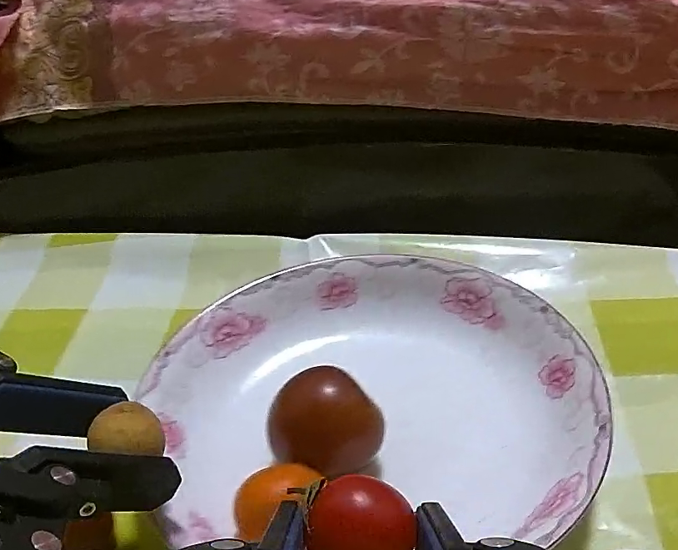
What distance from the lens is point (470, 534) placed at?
0.192m

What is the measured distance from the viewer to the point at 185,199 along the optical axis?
391 millimetres

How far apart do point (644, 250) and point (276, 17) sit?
0.251 metres

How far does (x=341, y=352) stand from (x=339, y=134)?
15.4cm

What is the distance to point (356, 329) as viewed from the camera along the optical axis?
28.7cm

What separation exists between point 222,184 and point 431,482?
23.9 cm

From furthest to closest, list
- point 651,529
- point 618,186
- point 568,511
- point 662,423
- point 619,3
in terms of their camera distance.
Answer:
point 618,186 > point 619,3 > point 662,423 > point 651,529 > point 568,511

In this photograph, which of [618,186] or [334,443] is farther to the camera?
[618,186]

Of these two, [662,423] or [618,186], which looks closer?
[662,423]

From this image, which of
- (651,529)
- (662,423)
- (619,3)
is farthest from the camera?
(619,3)

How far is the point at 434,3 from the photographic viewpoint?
0.331 m

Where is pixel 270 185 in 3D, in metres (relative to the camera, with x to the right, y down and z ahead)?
(-0.042, -0.056, 0.381)

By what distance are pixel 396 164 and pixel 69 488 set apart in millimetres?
280

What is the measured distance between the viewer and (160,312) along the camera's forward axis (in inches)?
12.91

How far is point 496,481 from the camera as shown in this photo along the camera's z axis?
8.30 inches

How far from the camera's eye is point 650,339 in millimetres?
272

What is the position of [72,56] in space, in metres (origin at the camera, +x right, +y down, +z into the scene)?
(-0.176, -0.151, 0.370)

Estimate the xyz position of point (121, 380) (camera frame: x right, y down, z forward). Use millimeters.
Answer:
(-106, 49, 285)

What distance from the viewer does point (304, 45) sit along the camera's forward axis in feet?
1.129

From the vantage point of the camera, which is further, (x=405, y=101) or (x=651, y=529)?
(x=405, y=101)

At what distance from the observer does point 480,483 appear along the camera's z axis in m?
0.212

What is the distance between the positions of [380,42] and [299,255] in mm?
132

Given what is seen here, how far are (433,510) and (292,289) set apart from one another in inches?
6.78
